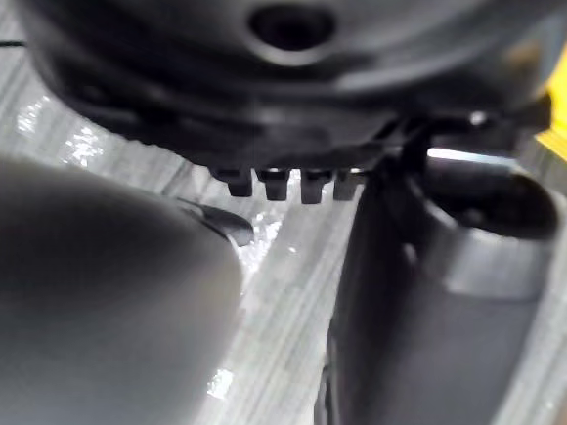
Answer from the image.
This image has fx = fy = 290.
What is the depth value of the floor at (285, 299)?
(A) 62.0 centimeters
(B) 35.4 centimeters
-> A
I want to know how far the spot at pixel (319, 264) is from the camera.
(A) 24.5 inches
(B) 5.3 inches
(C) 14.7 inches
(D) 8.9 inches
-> A
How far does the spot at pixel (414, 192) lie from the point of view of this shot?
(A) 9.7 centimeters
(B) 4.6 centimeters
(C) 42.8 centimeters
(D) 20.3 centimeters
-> B
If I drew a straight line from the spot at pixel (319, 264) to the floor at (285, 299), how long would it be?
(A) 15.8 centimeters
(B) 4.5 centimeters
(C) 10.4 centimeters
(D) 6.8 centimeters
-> C
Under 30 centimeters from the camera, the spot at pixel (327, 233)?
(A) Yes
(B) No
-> B
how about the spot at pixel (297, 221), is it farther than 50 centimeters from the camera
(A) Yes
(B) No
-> A
